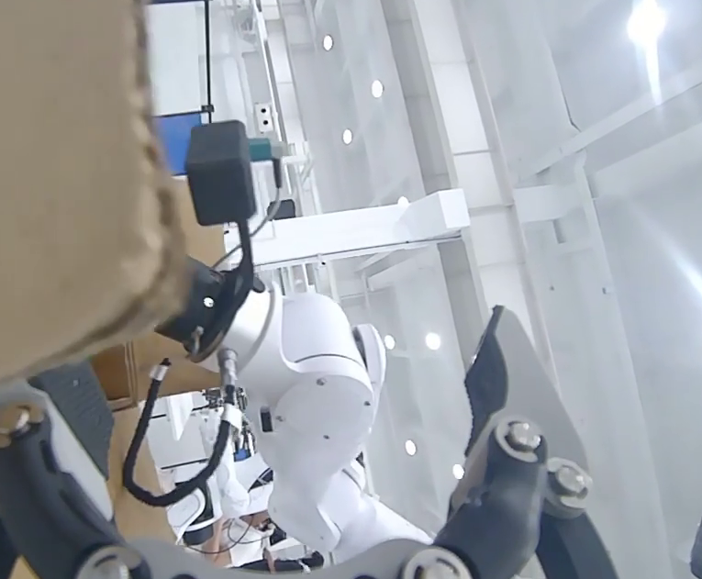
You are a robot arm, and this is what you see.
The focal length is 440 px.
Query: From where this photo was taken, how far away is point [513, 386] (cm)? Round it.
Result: 10 centimetres
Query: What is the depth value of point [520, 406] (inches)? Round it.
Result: 4 inches
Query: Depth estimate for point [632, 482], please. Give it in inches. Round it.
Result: 193 inches
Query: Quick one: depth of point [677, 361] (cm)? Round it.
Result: 459 centimetres
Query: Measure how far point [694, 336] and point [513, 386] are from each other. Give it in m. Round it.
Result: 5.39 metres
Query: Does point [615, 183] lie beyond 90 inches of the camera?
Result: yes
